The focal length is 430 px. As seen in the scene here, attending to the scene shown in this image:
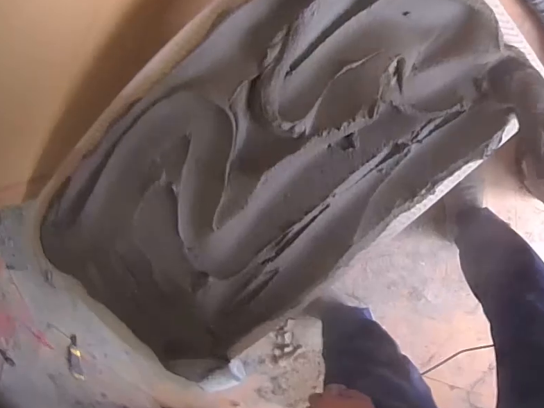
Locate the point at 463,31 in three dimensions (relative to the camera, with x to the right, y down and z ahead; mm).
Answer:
(232, -213, 459)

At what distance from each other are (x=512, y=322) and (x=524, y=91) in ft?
1.166

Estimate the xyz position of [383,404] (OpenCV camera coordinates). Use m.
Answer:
(0.144, 0.314, 0.594)

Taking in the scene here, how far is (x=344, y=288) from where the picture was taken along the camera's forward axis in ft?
3.172

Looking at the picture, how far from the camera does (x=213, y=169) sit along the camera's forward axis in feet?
1.802

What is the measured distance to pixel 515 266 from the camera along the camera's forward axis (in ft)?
2.001

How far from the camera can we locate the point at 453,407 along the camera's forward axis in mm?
1047

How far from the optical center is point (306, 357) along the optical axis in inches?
40.89

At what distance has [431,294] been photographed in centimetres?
95.4

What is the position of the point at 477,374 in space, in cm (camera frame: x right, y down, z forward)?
(53.6, 51.2, 105.7)

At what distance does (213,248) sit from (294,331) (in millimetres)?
523

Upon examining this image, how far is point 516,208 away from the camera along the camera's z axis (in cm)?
87.4

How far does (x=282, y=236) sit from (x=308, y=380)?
625mm

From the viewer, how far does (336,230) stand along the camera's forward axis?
1.862ft

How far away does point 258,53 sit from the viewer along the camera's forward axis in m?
0.495
